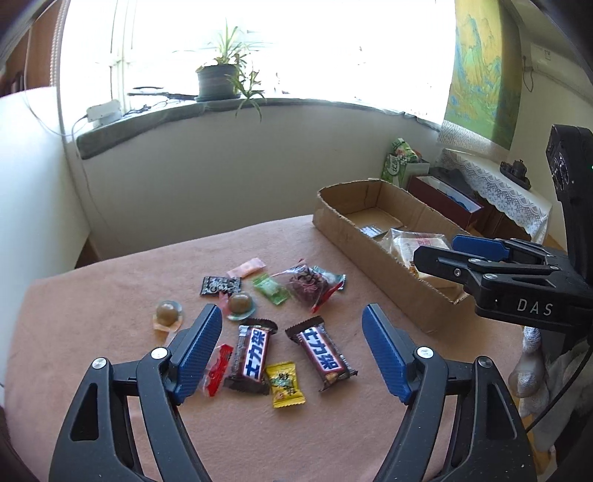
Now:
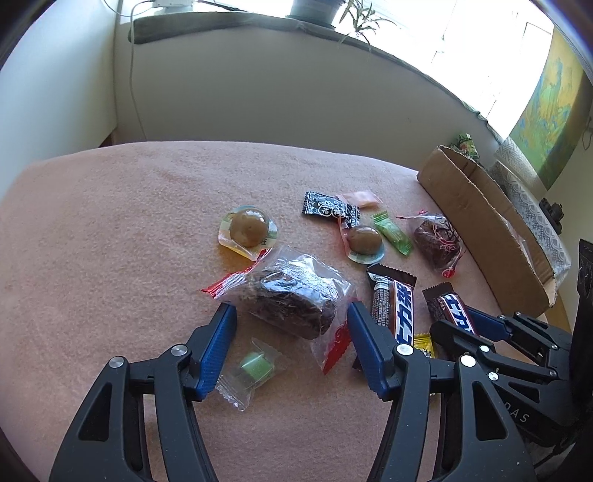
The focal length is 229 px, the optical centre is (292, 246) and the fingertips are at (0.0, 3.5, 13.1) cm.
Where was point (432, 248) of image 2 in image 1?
[300, 292]
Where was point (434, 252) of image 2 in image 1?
[303, 295]
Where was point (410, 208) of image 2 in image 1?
[295, 260]
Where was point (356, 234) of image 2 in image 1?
[233, 300]
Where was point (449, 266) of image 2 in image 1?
[314, 303]
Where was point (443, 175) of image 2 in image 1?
[325, 217]
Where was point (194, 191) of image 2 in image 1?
[138, 294]
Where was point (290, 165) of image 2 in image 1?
[196, 258]
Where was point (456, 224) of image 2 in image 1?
[350, 255]
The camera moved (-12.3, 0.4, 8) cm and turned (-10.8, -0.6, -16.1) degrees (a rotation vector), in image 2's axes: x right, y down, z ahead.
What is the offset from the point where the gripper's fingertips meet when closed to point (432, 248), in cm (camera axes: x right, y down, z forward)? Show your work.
In image 1: (300, 292)
Lens distortion: too large to triangulate
Depth ≈ 18.0 cm
Right of the camera ≈ 12.7 cm
Down from the camera ≈ 0.2 cm
Offset = (right, down, depth) − fingertips = (12.7, 0.2, 18.0) − (0.0, 3.5, 13.1) = (12.7, -3.3, 4.9) cm
Would closing now pinch that exact spot? no
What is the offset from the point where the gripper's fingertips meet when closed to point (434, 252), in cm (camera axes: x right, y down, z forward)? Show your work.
In image 1: (303, 295)
Lens distortion: too large to triangulate
Depth ≈ 17.9 cm
Right of the camera ≈ 12.9 cm
Down from the camera ≈ 0.5 cm
Offset = (right, down, depth) − fingertips = (12.9, 0.5, 17.9) − (0.0, 3.5, 13.1) = (12.9, -3.0, 4.8) cm
Would closing now pinch that exact spot? no
